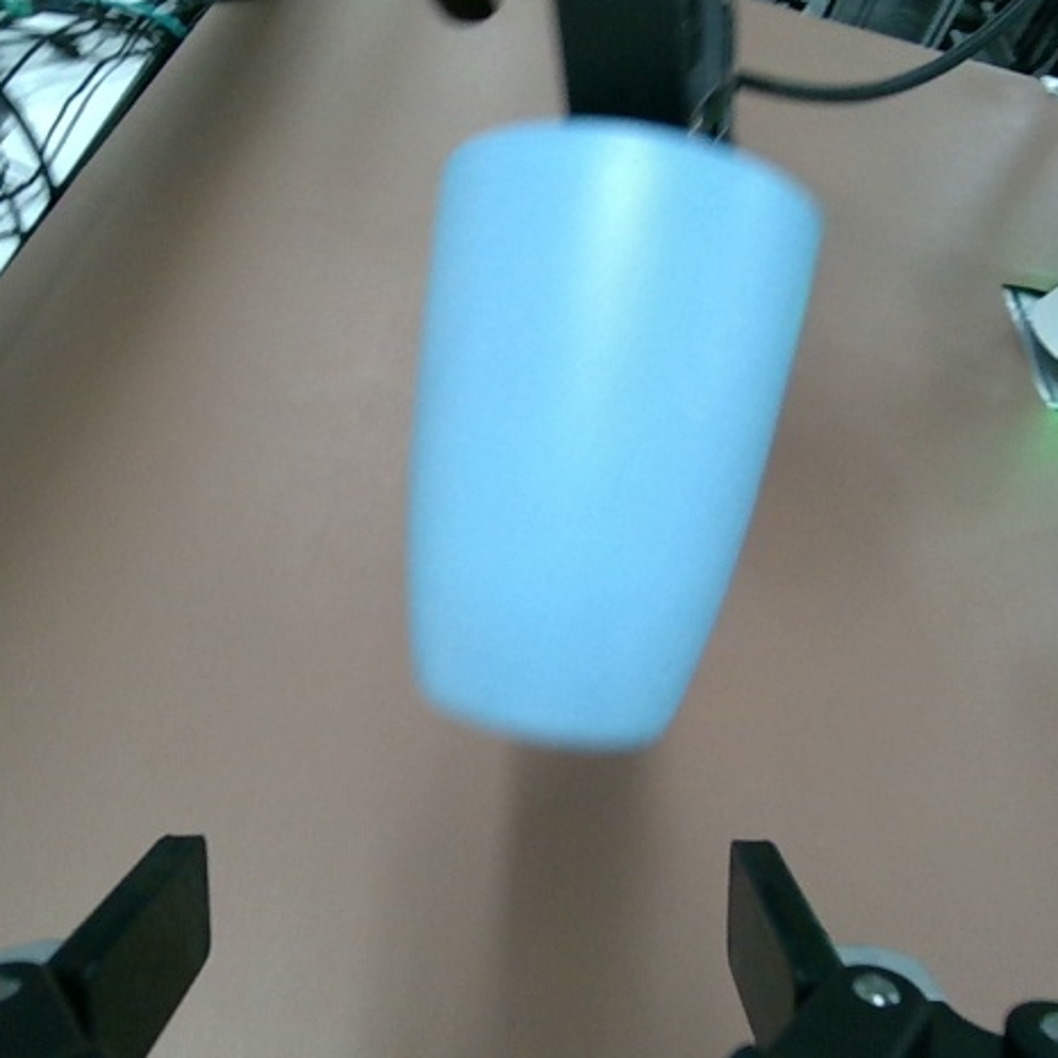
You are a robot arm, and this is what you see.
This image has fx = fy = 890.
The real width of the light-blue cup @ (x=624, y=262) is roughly 66 millimetres.
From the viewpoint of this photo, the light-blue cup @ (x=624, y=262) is 140 millimetres away.
